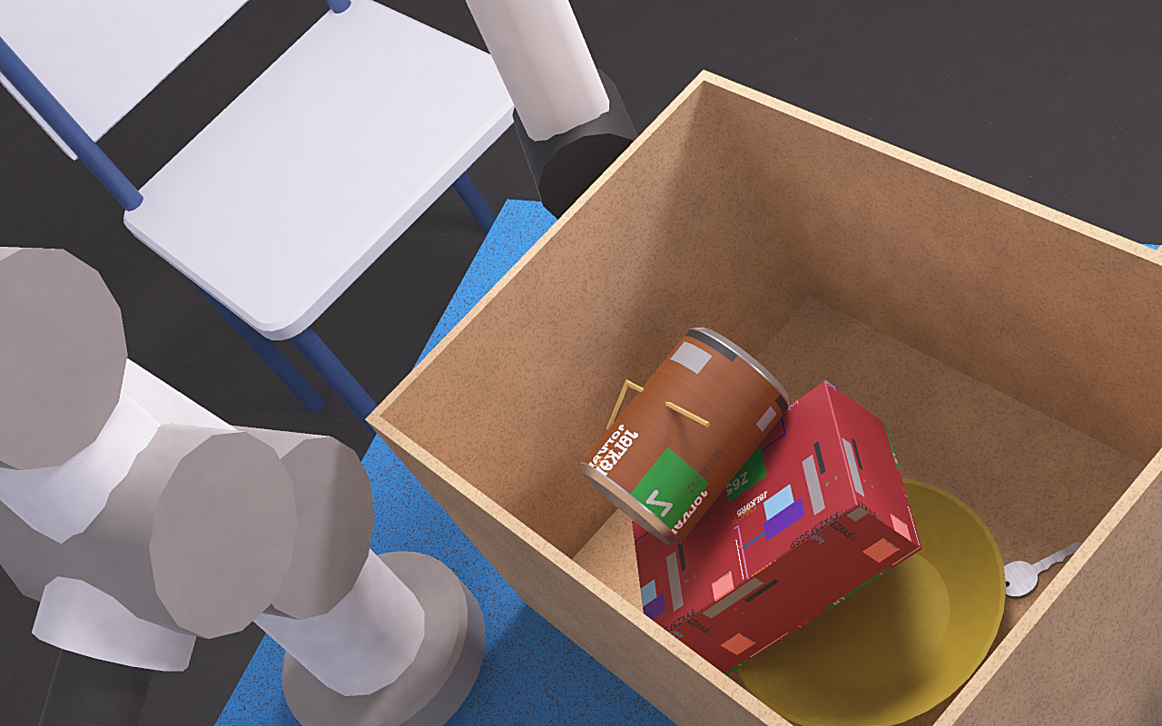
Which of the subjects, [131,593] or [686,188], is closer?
[131,593]

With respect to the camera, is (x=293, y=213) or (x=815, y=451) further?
(x=293, y=213)

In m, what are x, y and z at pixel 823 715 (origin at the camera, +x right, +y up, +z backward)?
(0.139, -0.202, -0.965)

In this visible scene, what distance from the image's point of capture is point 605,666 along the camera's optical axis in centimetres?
106.7

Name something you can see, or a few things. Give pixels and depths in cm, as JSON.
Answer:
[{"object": "hex key", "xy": [667, 404], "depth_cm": 95.1}]

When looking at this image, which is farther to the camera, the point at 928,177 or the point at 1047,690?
the point at 928,177

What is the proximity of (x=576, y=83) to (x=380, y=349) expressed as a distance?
148.5cm

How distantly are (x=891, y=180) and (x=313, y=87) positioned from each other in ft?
4.37

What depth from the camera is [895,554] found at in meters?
0.93

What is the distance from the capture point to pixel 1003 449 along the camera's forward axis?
1045 millimetres

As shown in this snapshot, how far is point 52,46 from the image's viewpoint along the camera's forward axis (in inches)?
79.08

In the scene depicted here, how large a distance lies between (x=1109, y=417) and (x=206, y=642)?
1582mm

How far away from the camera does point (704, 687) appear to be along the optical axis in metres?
0.80

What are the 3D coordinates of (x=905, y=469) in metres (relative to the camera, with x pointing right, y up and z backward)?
(0.206, -0.068, -1.066)

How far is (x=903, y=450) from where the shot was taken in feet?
3.53

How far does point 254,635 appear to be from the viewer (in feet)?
7.42

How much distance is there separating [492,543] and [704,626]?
13.4cm

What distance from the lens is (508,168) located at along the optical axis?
263.5 cm
